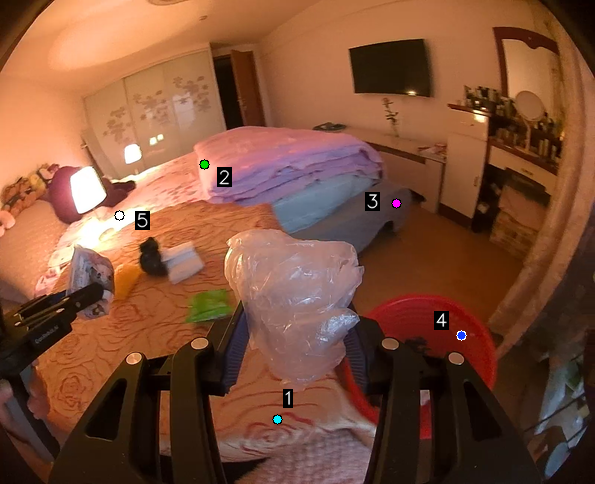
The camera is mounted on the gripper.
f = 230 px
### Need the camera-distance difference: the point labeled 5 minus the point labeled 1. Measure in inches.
35.0 inches

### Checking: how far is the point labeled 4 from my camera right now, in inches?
9.9 inches

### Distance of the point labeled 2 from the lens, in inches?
42.7 inches

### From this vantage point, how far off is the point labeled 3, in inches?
45.3 inches

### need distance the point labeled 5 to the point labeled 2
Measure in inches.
24.0 inches

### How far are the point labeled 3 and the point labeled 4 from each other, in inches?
40.0 inches

